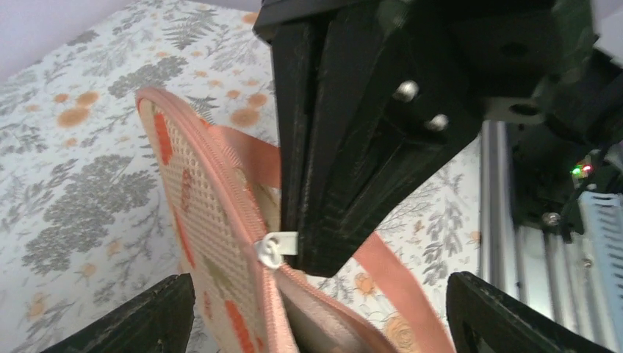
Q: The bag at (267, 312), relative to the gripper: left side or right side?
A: Left.
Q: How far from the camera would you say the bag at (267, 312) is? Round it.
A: 9 cm.
